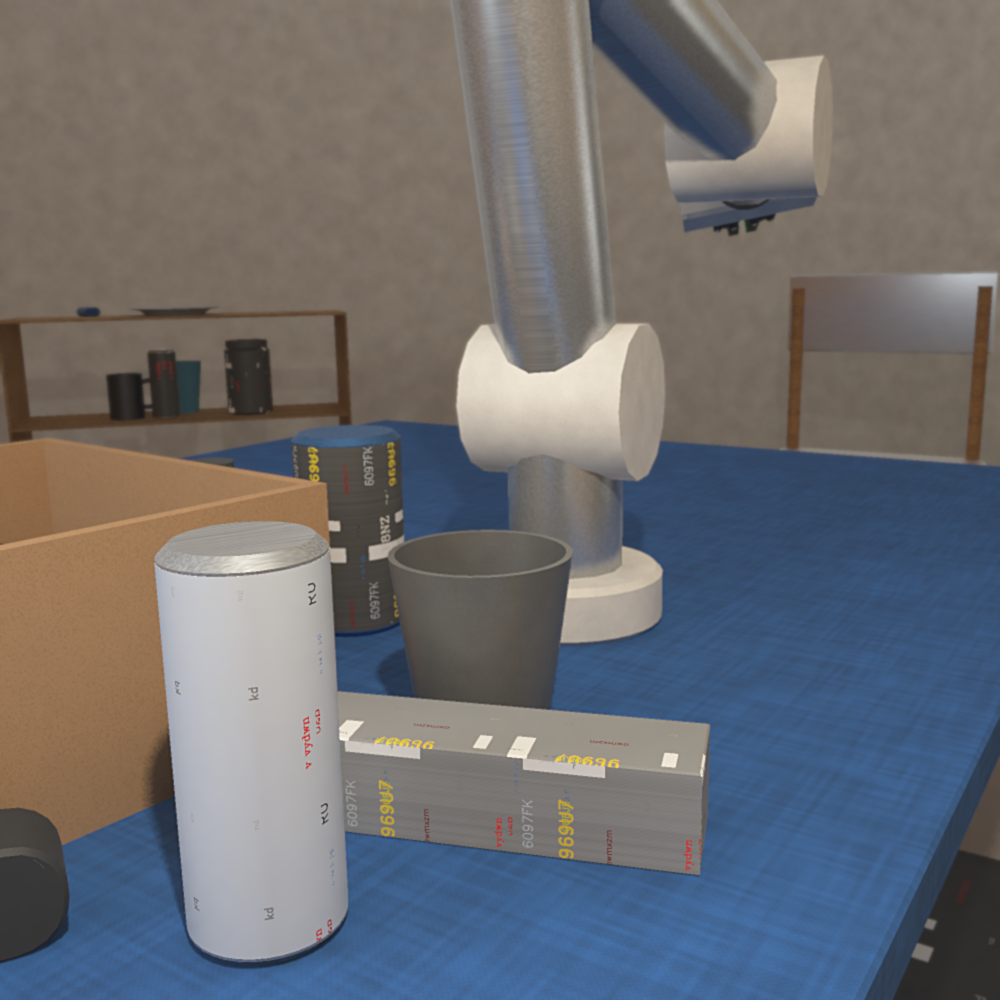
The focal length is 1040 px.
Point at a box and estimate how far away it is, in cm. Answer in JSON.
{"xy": [526, 780], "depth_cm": 38.5}
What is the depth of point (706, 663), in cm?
58.2
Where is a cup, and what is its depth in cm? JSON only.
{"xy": [482, 615], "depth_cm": 43.9}
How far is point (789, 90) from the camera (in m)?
0.692
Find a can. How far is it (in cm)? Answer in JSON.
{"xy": [358, 518], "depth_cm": 61.8}
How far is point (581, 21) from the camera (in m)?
0.529
